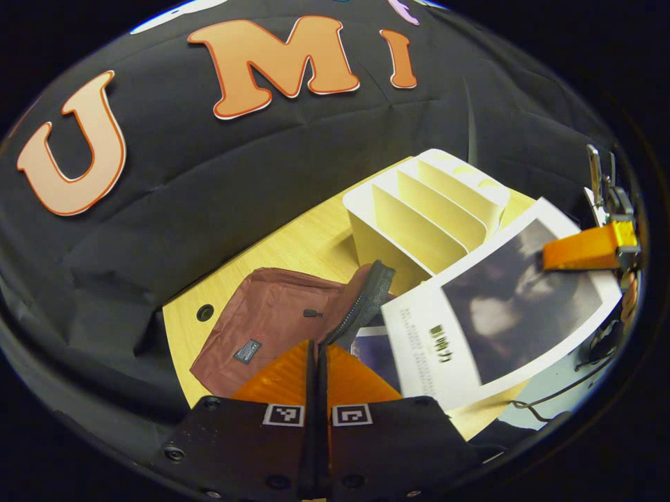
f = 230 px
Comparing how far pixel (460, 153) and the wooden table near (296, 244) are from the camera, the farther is pixel (460, 153).
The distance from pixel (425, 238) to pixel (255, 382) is 38.7 cm.
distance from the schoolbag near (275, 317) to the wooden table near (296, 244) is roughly 28.2 cm
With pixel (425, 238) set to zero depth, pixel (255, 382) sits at -31.3 cm.
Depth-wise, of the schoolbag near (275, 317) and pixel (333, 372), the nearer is pixel (333, 372).
